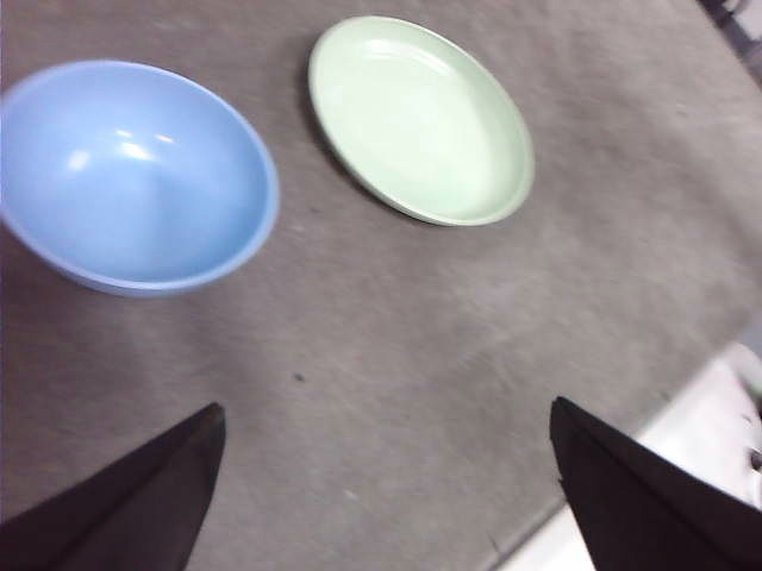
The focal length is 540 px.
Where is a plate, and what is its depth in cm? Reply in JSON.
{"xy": [419, 115], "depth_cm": 46.4}
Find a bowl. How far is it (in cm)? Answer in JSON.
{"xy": [129, 173], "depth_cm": 32.3}
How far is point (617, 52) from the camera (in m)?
0.68
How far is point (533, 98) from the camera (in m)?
0.56
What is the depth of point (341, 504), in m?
0.31
